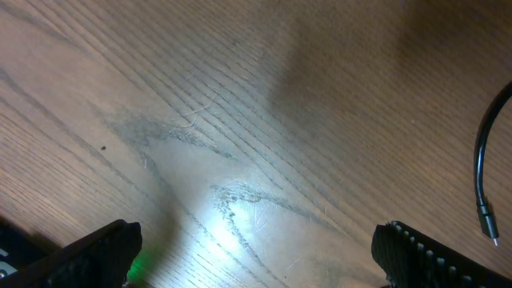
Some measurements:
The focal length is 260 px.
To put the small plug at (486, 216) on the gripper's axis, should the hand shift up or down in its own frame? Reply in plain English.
It's down.
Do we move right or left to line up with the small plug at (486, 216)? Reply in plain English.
Right, I think.
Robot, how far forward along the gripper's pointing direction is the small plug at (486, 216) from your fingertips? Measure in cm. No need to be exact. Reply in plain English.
7 cm along the approach axis.
